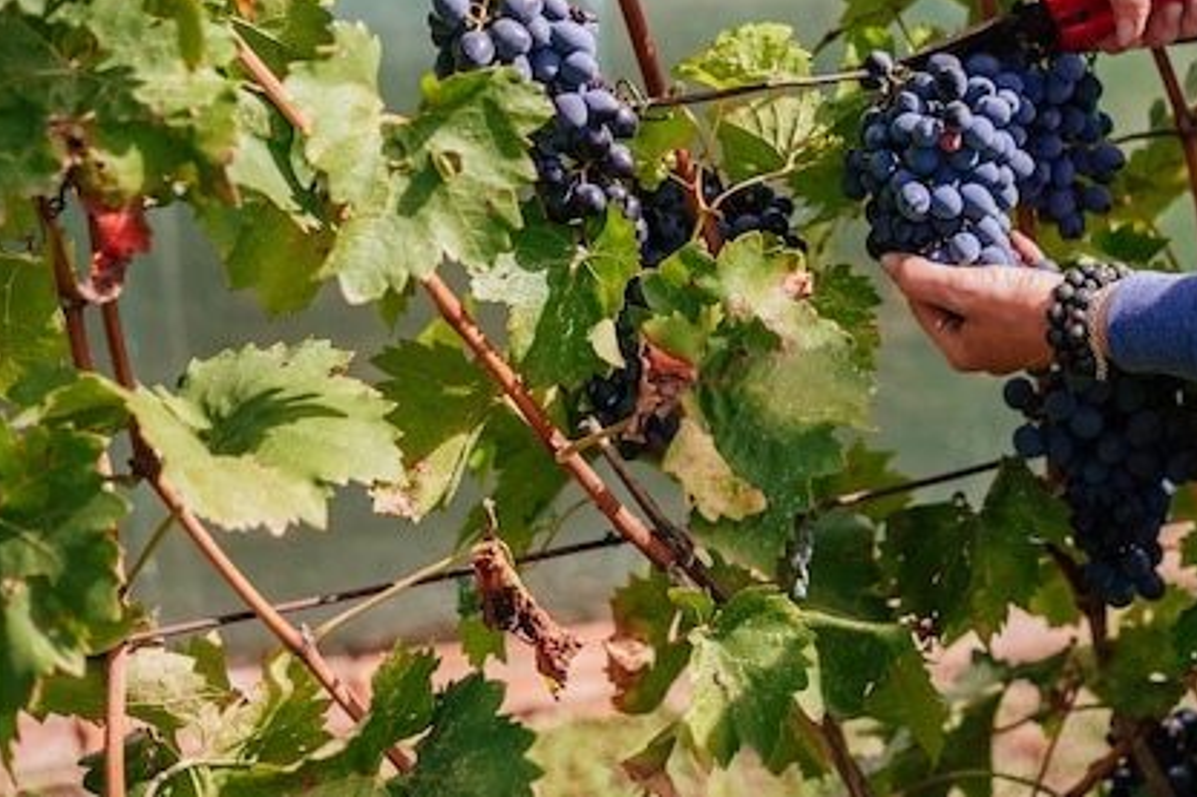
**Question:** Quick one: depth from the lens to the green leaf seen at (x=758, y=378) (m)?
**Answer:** Estimated at 1.827 m.

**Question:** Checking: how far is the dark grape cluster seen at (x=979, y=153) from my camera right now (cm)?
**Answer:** Estimated at 187.8 cm.

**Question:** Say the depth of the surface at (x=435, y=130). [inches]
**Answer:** The depth is 68.9 in.

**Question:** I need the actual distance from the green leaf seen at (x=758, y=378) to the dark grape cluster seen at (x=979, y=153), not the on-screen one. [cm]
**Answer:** The distance is about 19.1 cm.

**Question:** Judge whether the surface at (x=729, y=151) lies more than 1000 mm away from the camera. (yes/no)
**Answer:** yes

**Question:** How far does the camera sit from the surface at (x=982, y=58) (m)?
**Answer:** It's roughly 1.931 m from the lens.

